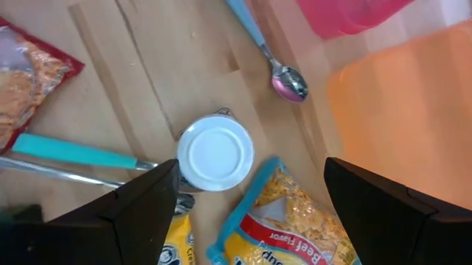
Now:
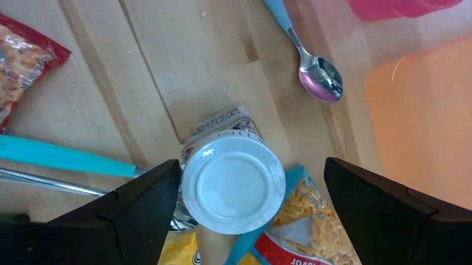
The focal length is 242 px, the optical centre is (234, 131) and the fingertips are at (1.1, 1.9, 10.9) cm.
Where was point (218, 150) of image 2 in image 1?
[204, 126]
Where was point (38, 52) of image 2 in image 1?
[59, 64]
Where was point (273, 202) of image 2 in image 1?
[244, 165]
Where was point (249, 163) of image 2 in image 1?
[228, 135]
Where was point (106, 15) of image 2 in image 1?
[115, 35]
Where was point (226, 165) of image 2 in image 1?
[211, 139]
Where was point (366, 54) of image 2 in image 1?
[325, 63]
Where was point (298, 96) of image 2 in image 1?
[272, 98]
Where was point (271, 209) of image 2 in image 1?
[243, 170]
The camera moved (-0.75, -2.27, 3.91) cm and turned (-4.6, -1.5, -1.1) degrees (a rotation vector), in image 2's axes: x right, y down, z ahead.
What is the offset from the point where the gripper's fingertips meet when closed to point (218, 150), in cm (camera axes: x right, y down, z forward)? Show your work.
Match in image 1: (204, 126)
Lens distortion: small
Without the rotation = (204, 126) rotated by (4.6, 1.5, 1.1) degrees = (211, 106)
Parallax in y = 106 - 150 = -44 px
Pixels from centre = 106 - 131 = -25 px
Depth = (focal length · move down - pixels from centre · move ahead) / parallax = (242 · (-2.27) - (-25) · 3.91) / (-44) = (-549.34 - (-97.75)) / (-44) = -451.59 / (-44) = 10.3 cm
Right of the camera = (x - centre x) · depth / focal length = (218 - 234) · 10.3 / 242 = -0.7 cm
Down from the camera = (y - centre y) · depth / focal length = (150 - 131) · 10.3 / 242 = 0.8 cm
From the fingertips = (right, down, depth) - fingertips = (-0.7, 0.8, 10.3) - (1.1, 1.9, 10.9) = (-1.8, -1.1, -0.6) cm
Is that point where the fingertips would close? maybe
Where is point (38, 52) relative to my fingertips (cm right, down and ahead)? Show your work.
Match in image 1: (59, 64)
Lens distortion: small
Without the rotation = (59, 64) rotated by (4.6, 1.5, 1.1) degrees = (66, 41)
Parallax in x = 66 - 38 = 28 px
Pixels from centre = 66 - 234 = -168 px
Depth = (focal length · move right - pixels from centre · move ahead) / parallax = (242 · (-0.75) - (-168) · 3.91) / 28 = (-181.5 - (-656.88)) / 28 = 475.38 / 28 = 17.0 cm
Right of the camera ≈ -14.0 cm
Down from the camera ≈ -5.6 cm
From the fingertips = (right, down, depth) - fingertips = (-14.0, -5.6, 17.0) - (1.1, 1.9, 10.9) = (-15.1, -7.5, 6.1) cm
Is that point where the fingertips would close? no
